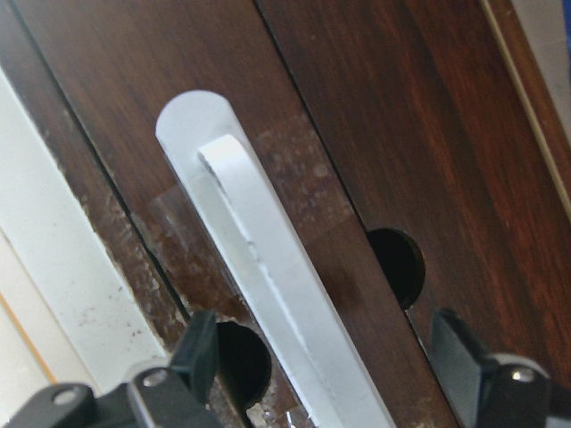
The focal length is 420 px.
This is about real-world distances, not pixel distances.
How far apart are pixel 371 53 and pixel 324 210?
2.74 inches

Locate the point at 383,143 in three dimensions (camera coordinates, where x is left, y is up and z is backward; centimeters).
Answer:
(-3.9, 3.0, -17.9)

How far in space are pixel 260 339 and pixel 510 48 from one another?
0.171m

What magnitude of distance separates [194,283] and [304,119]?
78 millimetres

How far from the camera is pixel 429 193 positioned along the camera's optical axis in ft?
0.606

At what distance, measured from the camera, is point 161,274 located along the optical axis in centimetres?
15.8

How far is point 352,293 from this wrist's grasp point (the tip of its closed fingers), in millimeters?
23

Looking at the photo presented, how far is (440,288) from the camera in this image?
0.615 ft

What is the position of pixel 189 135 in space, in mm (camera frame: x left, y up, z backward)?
(38, 28, -153)

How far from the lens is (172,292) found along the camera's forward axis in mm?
159

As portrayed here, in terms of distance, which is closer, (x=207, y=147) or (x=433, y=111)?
(x=207, y=147)

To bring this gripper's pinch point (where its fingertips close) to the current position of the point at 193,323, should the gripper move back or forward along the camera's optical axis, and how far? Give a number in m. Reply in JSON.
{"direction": "back", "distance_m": 0.028}

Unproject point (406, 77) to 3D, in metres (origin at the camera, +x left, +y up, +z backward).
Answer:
(-0.049, 0.059, -0.180)

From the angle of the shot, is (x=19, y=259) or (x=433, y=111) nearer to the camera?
(x=19, y=259)

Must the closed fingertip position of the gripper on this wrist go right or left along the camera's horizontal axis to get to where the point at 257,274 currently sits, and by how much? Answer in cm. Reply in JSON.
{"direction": "left", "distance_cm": 2.4}

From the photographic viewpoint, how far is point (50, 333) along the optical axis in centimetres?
15.4

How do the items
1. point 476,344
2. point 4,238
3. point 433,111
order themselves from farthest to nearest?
point 433,111, point 4,238, point 476,344

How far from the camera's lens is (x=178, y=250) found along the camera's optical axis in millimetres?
158

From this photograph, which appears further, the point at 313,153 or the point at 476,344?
the point at 313,153

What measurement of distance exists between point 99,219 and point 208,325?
2.30 inches

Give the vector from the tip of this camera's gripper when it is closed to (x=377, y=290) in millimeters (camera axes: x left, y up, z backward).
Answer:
(-25, 5, -21)

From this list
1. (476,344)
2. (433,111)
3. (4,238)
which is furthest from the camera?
(433,111)

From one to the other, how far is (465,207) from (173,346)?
138mm

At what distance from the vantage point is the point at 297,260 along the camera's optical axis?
133 mm

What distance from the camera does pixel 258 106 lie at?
165 millimetres

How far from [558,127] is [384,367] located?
139mm

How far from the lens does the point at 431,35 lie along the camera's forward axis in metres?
0.182
